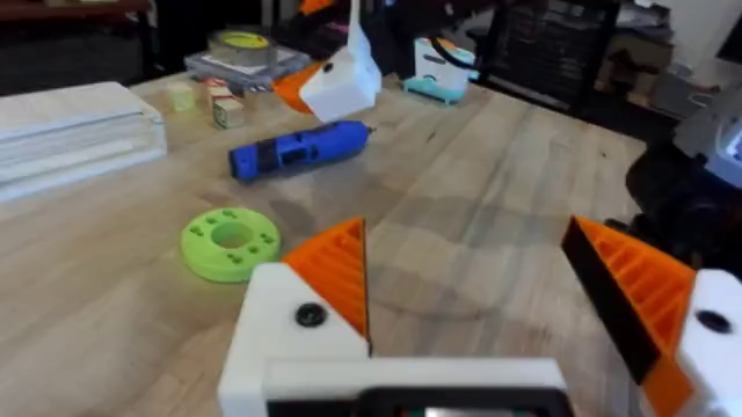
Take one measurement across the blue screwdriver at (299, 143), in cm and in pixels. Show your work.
Real span ~ 4.3 cm
Endpoints: (297, 132), (305, 166)
Span in pixels = sqrt((305 - 297)**2 + (166 - 132)**2) = 35 px
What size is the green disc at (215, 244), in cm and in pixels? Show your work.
Real span ~ 8.6 cm
Endpoints: (181, 244), (279, 244)
Span in pixels = 279 - 181 = 98 px
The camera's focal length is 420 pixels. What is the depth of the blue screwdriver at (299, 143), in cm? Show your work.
Distance = focal length * real span / span in pixels = 420 * 4.3 / 35 = 51.6 cm
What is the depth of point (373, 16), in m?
0.316
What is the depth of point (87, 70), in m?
2.615
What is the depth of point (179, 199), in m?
0.454
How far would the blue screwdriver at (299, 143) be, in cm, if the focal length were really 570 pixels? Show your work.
Distance = focal length * real span / span in pixels = 570 * 4.3 / 35 = 70.0 cm
